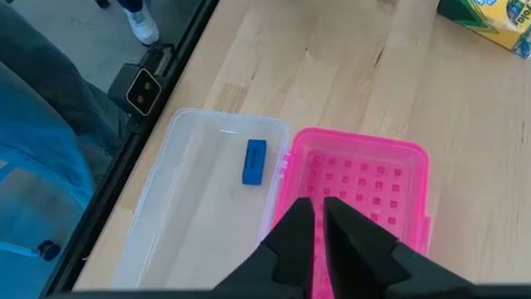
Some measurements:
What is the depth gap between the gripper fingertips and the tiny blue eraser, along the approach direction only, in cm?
25.7 cm

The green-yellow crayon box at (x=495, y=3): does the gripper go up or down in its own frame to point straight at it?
Up

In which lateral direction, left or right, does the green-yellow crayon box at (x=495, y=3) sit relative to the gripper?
Right

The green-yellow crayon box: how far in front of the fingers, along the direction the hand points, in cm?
32.8 cm

